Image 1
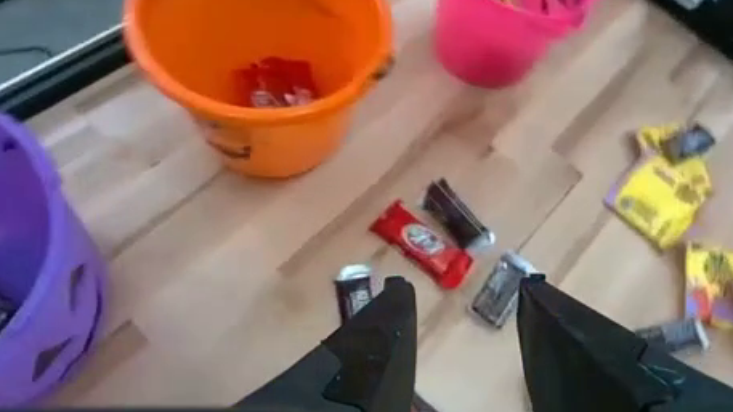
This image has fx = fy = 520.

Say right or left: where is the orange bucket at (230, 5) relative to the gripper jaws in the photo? left
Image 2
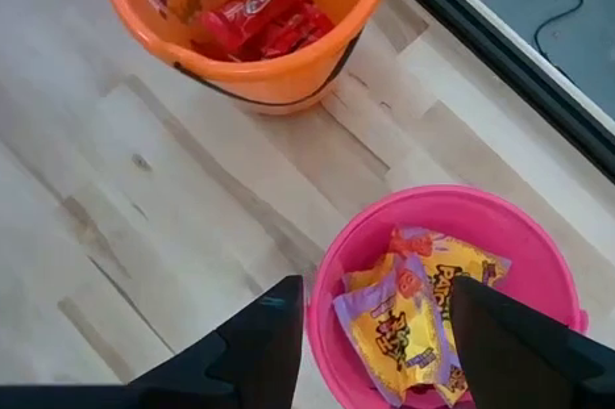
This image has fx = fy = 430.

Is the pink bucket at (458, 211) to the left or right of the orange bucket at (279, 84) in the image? right
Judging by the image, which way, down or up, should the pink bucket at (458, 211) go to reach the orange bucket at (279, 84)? up
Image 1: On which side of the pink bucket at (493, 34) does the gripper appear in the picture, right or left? left
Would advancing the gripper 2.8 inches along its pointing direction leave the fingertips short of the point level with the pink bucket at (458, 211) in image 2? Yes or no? yes
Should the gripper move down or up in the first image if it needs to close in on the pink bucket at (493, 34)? up
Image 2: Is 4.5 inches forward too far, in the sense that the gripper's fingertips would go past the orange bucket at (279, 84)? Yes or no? no
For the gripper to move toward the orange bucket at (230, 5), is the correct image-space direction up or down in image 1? up
